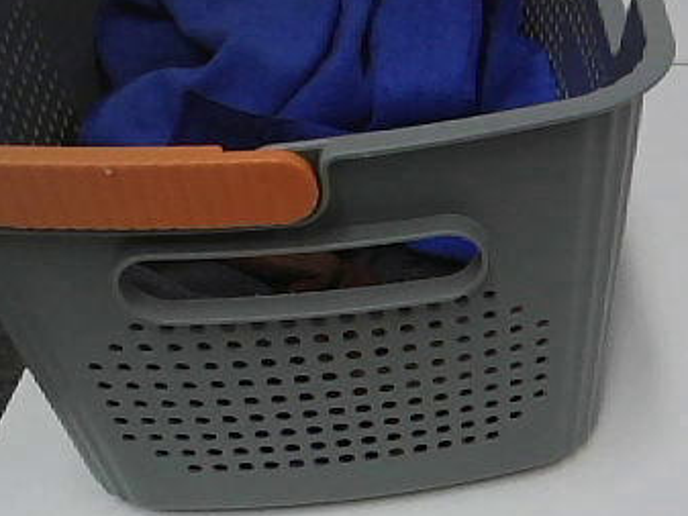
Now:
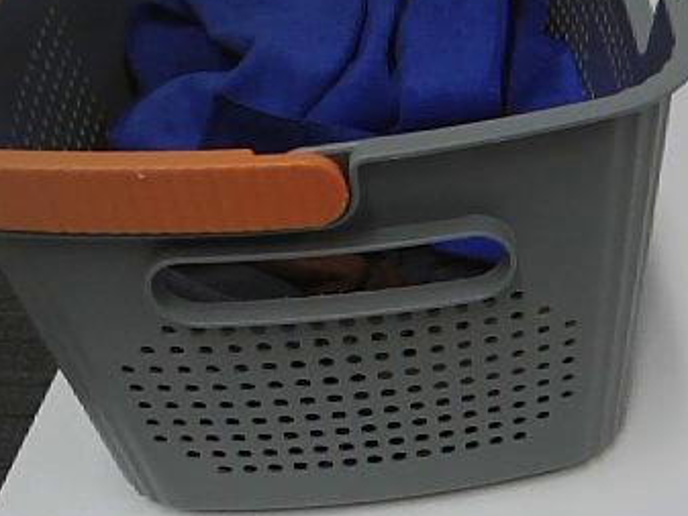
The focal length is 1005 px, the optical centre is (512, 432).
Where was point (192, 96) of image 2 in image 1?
[163, 92]
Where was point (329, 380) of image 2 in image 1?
[301, 378]
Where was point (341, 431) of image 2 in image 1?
[313, 430]
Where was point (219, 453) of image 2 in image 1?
[189, 452]
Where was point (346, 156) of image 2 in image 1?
[316, 153]
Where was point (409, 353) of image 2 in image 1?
[381, 352]
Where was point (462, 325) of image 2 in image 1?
[434, 324]
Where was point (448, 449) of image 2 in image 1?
[420, 448]
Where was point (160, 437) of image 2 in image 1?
[128, 436]
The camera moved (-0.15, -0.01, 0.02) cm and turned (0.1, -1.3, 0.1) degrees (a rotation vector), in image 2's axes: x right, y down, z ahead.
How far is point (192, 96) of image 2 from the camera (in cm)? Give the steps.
Same point in image 1: (163, 92)
Lens distortion: small
Corrected for the turn = (163, 92) rotated by (-0.1, 1.3, -0.1) degrees = (188, 97)
Disparity in x = 188 - 192 = -4 px, too small to triangulate
Estimated depth ~ 49.2 cm
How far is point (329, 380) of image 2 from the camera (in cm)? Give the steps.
Same point in image 1: (301, 378)
Lens distortion: small
Corrected for the turn = (301, 378) rotated by (-0.1, 1.3, -0.1) degrees = (325, 380)
Disparity in x = 325 - 329 = -4 px, too small to triangulate
Estimated depth ~ 38.1 cm
